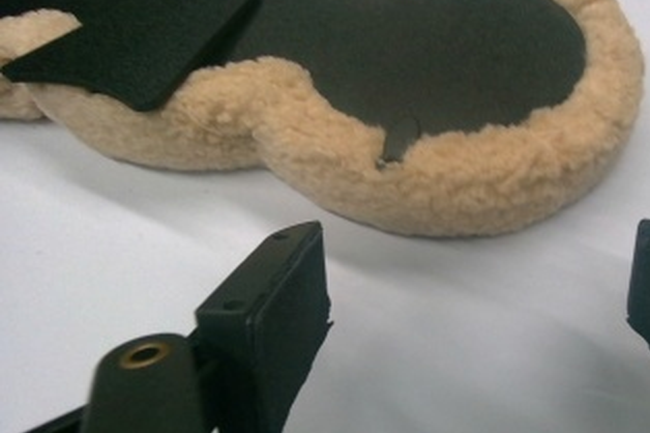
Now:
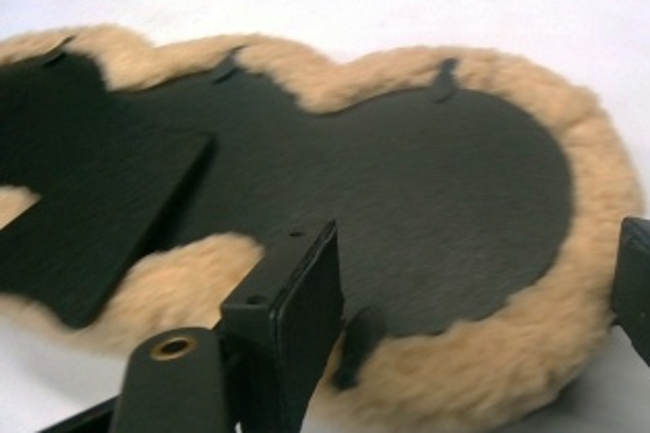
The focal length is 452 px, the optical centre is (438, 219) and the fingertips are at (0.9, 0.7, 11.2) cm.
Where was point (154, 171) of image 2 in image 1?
[201, 11]
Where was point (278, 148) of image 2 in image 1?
[320, 3]
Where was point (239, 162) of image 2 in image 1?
[283, 14]
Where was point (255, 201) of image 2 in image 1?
[299, 39]
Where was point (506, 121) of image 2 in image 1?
[528, 1]
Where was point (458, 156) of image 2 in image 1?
[483, 24]
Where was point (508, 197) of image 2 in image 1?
[526, 55]
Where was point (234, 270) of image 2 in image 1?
[288, 79]
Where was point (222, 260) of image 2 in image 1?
[276, 71]
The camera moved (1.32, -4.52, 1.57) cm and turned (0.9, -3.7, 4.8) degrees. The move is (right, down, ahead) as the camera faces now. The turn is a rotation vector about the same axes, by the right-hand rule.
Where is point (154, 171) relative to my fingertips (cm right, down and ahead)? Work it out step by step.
Match in image 1: (201, 11)
Lens distortion: small
Without the rotation = (201, 11) rotated by (-0.9, 3.7, -4.8) degrees = (223, 44)
Shift in y = 44 - 171 = -127 px
Pixels from centre = 44 - 219 = -175 px
Depth = (focal length * move down - pixels from centre * move ahead) / shift = (452 * (-4.52) - (-175) * 1.57) / (-127) = (-2043.04 - (-274.75)) / (-127) = -1768.29 / (-127) = 13.9 cm
Right of the camera = (x - centre x) * depth / focal length = (154 - 438) * 13.9 / 452 = -8.7 cm
Down from the camera = (y - centre y) * depth / focal length = (171 - 219) * 13.9 / 452 = -1.5 cm
From the fingertips = (right, down, depth) - fingertips = (-8.7, -1.5, 13.9) - (0.9, 0.7, 11.2) = (-9.6, -2.2, 2.7) cm
Between the fingers? no
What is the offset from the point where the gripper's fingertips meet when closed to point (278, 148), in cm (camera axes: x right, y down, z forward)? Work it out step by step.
Match in image 1: (320, 3)
Lens distortion: small
Without the rotation = (320, 3) rotated by (-0.9, 3.7, -4.8) degrees = (335, 24)
Shift in y = 24 - 148 = -124 px
Pixels from centre = 24 - 219 = -195 px
Depth = (focal length * move down - pixels from centre * move ahead) / shift = (452 * (-4.52) - (-195) * 1.57) / (-124) = (-2043.04 - (-306.15)) / (-124) = -1736.89 / (-124) = 14.0 cm
Right of the camera = (x - centre x) * depth / focal length = (278 - 438) * 14.0 / 452 = -5.0 cm
Down from the camera = (y - centre y) * depth / focal length = (148 - 219) * 14.0 / 452 = -2.2 cm
From the fingertips = (right, down, depth) - fingertips = (-5.0, -2.2, 14.0) - (0.9, 0.7, 11.2) = (-5.9, -2.9, 2.8) cm
Between the fingers? no
